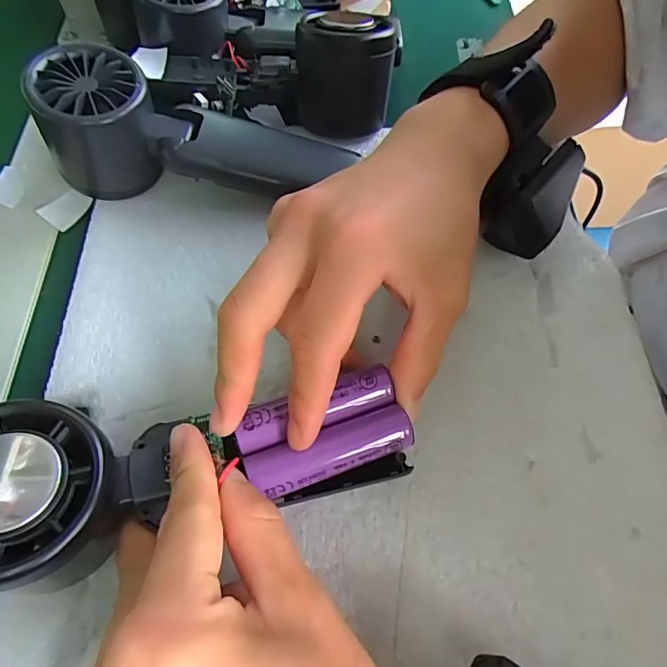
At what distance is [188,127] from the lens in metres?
0.246

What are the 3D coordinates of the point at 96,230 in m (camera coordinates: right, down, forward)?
(-0.127, -0.055, 0.251)

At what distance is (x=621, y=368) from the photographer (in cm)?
22.2

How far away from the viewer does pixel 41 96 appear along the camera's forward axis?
21.5 cm

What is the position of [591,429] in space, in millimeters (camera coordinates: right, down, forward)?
(116, 43, 209)

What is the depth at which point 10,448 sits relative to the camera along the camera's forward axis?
14.5cm

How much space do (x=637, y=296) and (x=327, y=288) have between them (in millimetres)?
254

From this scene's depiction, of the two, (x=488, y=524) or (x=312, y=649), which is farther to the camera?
(x=488, y=524)

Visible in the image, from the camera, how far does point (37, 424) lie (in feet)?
0.506

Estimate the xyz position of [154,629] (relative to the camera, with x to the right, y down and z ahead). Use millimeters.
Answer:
(-40, 66, 104)

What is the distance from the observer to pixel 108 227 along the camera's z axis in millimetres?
252

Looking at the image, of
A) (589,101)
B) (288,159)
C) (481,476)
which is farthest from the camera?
(589,101)

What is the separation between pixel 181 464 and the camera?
15.6 centimetres

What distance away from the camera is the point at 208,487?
0.488 ft

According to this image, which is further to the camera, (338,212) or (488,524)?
(488,524)

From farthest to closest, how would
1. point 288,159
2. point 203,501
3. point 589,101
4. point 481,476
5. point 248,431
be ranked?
point 589,101 > point 288,159 > point 481,476 > point 248,431 > point 203,501

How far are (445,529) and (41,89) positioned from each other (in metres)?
0.265

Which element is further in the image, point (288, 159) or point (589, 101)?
point (589, 101)

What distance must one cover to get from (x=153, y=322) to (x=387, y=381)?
119mm

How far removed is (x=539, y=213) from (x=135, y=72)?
0.208 meters

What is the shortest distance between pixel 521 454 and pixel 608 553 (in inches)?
1.89

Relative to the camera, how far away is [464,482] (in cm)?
20.1

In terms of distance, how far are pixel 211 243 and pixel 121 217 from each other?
0.174 feet
